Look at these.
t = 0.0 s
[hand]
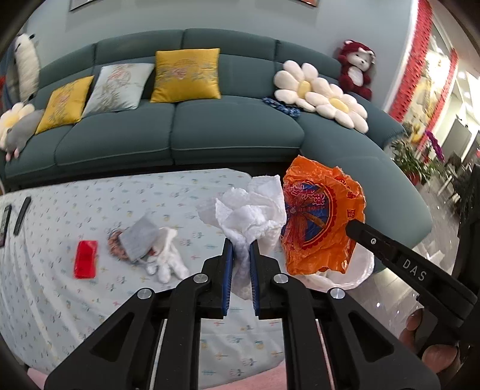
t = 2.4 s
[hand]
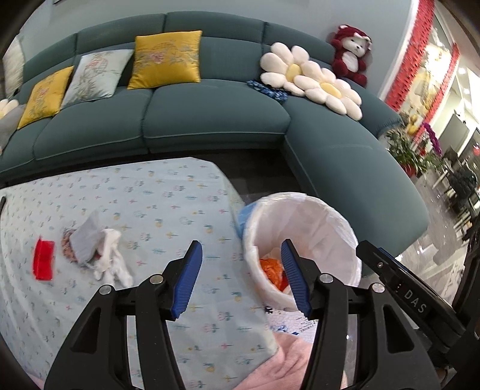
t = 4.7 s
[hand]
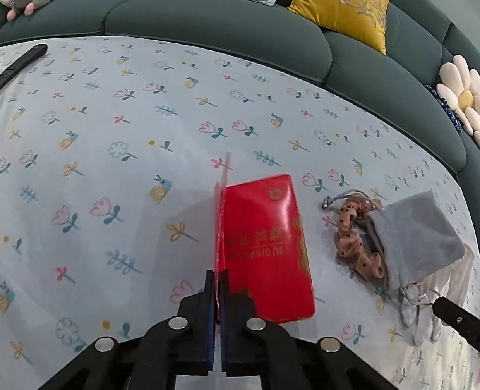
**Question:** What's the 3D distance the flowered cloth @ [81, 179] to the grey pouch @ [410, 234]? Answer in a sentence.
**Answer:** As the crow flies, the flowered cloth @ [81, 179] to the grey pouch @ [410, 234] is 26.7 cm.

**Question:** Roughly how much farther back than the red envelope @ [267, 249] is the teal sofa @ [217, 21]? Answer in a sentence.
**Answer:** The distance from the camera to the teal sofa @ [217, 21] exceeds that to the red envelope @ [267, 249] by 41.0 cm.

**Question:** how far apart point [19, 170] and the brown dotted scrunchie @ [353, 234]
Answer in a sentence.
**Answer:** The brown dotted scrunchie @ [353, 234] lies at a distance from point [19, 170] of about 27.2 cm.

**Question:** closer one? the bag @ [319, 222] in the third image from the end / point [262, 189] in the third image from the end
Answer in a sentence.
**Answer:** Of the bag @ [319, 222] in the third image from the end and point [262, 189] in the third image from the end, the shallower in depth is point [262, 189] in the third image from the end.

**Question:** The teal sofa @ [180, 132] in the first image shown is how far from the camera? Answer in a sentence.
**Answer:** The camera's distance to the teal sofa @ [180, 132] in the first image shown comes out to 78.1 cm.

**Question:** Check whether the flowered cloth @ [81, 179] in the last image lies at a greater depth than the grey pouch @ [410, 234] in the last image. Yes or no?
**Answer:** No

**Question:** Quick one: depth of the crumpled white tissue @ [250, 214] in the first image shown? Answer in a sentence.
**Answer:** The crumpled white tissue @ [250, 214] in the first image shown is at a depth of 12.3 cm.

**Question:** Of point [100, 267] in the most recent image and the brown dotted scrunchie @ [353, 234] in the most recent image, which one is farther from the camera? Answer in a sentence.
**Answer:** Between the brown dotted scrunchie @ [353, 234] in the most recent image and point [100, 267] in the most recent image, the more distant from the lens is the brown dotted scrunchie @ [353, 234] in the most recent image.

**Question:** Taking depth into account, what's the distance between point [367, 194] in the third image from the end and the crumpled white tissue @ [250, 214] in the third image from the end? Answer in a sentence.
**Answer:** Measured in 3D, the distance from point [367, 194] in the third image from the end to the crumpled white tissue @ [250, 214] in the third image from the end is 70.8 cm.

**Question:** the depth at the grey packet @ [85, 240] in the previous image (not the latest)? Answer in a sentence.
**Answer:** The grey packet @ [85, 240] in the previous image (not the latest) has a depth from the camera of 23.9 cm.

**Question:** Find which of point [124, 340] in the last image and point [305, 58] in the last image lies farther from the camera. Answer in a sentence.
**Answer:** Between point [305, 58] in the last image and point [124, 340] in the last image, the one that lies farther from the camera is point [305, 58] in the last image.

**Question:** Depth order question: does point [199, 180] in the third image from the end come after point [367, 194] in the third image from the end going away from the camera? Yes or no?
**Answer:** No

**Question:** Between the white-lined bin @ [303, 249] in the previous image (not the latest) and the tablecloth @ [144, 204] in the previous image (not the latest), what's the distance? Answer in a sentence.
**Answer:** Between the white-lined bin @ [303, 249] in the previous image (not the latest) and the tablecloth @ [144, 204] in the previous image (not the latest), the distance is 41.3 cm.

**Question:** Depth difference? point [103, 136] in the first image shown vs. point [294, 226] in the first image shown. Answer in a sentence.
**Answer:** Point [103, 136] in the first image shown sits deeper in the scene than point [294, 226] in the first image shown, by 50.6 cm.

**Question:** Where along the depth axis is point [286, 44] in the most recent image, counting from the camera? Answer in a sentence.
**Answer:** From the lens, point [286, 44] in the most recent image is about 56.0 cm away.

